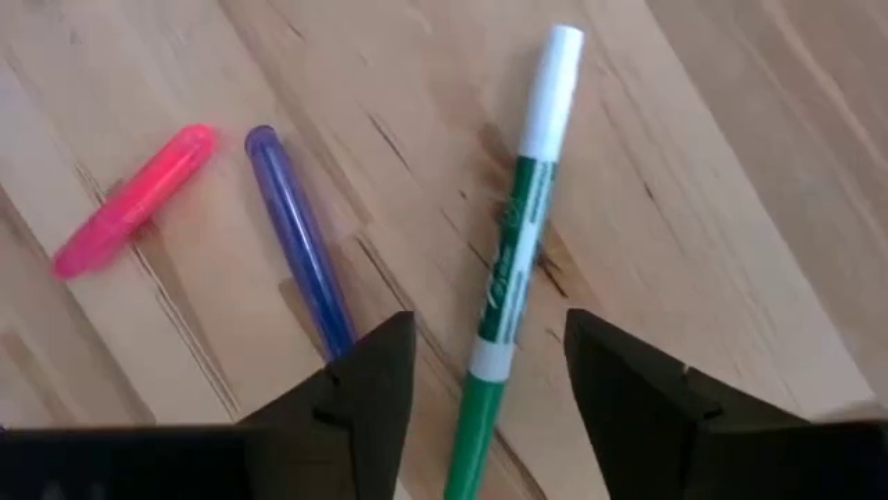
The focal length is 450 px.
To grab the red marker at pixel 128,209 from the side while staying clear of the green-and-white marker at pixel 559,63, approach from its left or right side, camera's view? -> Left.
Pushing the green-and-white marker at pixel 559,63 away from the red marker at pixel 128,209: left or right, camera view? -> Right.
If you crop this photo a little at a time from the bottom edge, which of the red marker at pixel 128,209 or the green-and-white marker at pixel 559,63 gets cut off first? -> The red marker.
